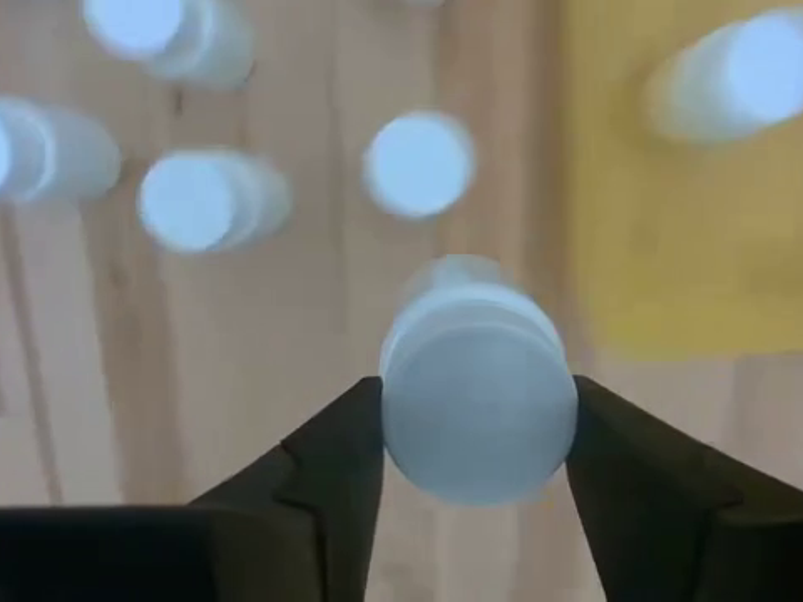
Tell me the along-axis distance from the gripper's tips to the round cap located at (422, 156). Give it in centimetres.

Something like 10.1 centimetres.

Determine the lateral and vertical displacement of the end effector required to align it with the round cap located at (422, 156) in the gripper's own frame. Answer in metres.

It's 0.010 metres to the left and 0.037 metres up.

